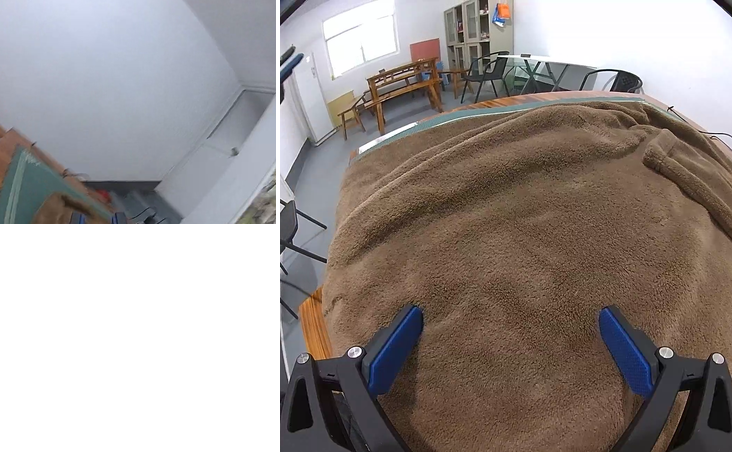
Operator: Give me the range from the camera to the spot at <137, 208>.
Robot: 8.0 feet
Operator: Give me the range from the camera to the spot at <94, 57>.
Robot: 7.6 feet
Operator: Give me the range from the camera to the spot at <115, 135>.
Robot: 8.3 feet
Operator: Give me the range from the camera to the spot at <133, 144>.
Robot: 8.7 feet
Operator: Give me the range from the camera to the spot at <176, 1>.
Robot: 8.8 feet
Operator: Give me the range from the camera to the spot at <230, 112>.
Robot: 10.3 feet
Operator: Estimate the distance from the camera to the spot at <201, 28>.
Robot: 9.4 feet
